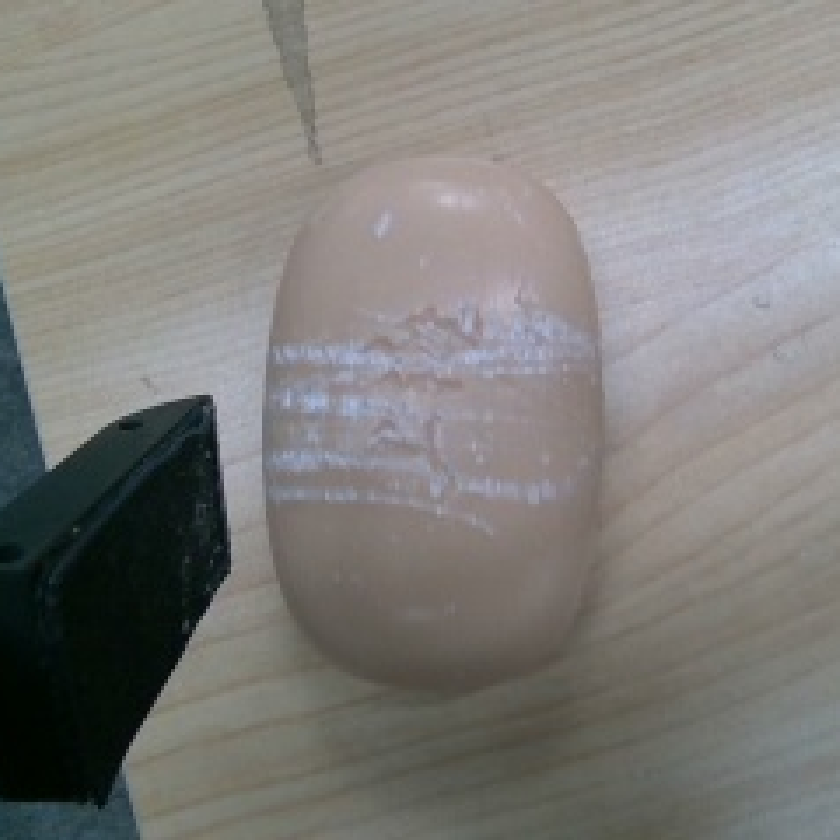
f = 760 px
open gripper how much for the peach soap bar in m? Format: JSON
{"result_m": 0.056}
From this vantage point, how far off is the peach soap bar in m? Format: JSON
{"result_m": 0.119}
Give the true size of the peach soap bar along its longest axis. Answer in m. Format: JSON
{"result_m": 0.089}
